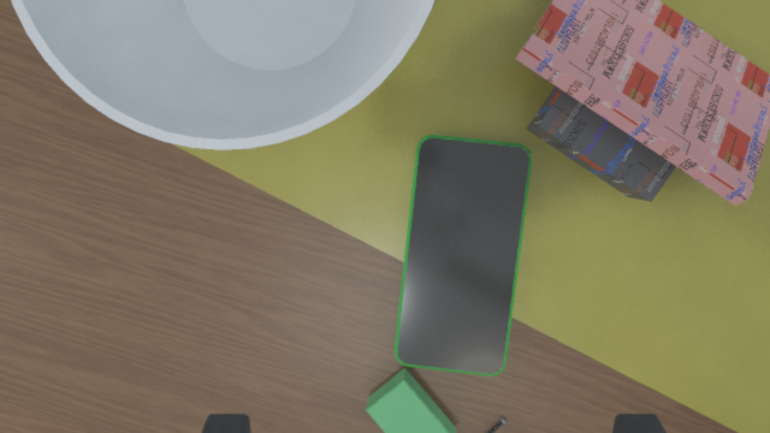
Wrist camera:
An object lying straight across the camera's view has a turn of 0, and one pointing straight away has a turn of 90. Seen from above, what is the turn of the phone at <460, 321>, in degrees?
84°
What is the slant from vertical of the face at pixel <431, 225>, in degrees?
90°
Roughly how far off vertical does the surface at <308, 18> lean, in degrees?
90°
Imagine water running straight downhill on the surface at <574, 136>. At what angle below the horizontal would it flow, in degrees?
0°
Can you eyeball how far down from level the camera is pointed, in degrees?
84°
